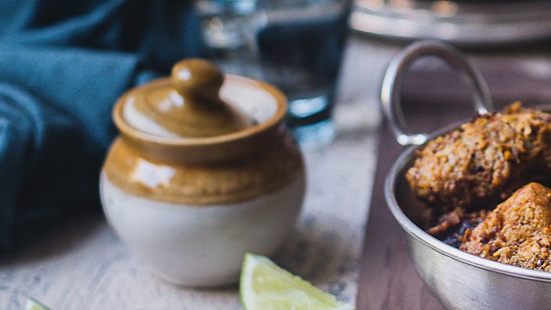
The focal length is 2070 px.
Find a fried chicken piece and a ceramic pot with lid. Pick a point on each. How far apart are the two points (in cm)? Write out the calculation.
Fried chicken piece: at (513, 157), depth ≈ 73.3 cm
Ceramic pot with lid: at (203, 172), depth ≈ 75.3 cm
Offset in the image plane ≈ 11.2 cm
Depth offset = 75.3 − 73.3 = 2.0 cm
Total distance = √(offset in the image plane² + depth offset²) = √(11.2² + 2.0²) = 11.4 cm
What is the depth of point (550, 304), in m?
0.673
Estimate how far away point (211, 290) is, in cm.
77.1
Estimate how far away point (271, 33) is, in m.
0.892
